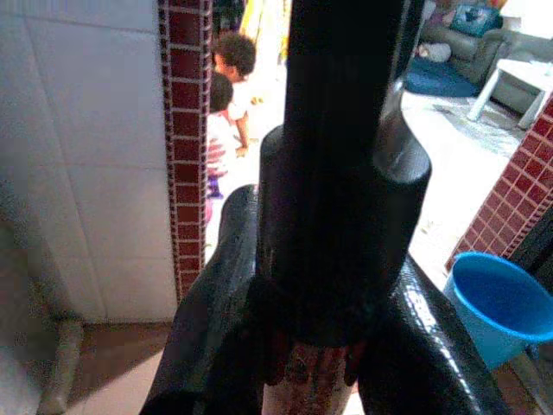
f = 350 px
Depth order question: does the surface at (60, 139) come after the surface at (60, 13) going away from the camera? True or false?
True
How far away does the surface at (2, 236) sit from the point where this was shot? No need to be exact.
23 inches
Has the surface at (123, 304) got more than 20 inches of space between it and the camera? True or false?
True
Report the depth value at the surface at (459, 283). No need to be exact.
38 inches
